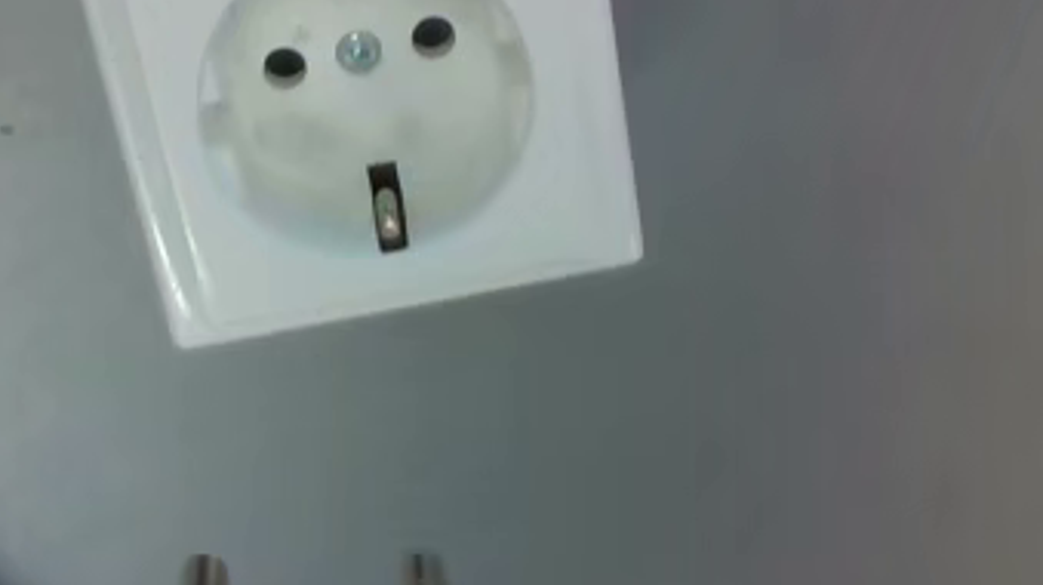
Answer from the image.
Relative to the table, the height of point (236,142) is 4.3 cm.
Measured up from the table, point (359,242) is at 4.8 cm.
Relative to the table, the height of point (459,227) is 5.1 cm.
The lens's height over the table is 26.1 cm.
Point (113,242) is 0.0 cm above the table.
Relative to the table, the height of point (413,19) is 3.6 cm.
